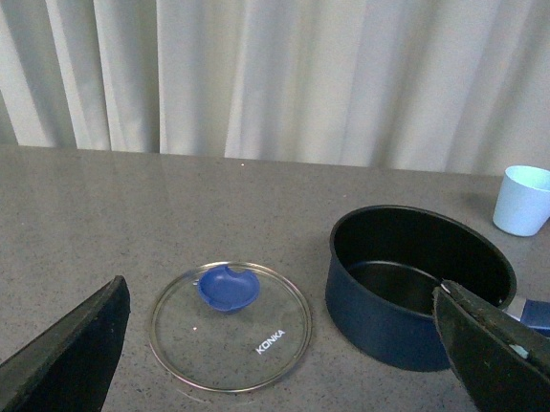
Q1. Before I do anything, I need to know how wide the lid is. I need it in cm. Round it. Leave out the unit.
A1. 17

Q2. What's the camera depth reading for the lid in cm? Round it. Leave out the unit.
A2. 40

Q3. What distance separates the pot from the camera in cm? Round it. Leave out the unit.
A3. 45

